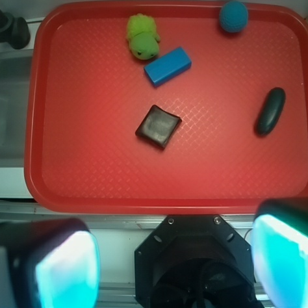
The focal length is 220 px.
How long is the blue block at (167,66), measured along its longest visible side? 6.2 cm
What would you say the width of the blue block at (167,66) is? 3.2 cm
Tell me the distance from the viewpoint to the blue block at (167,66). 28.5 cm
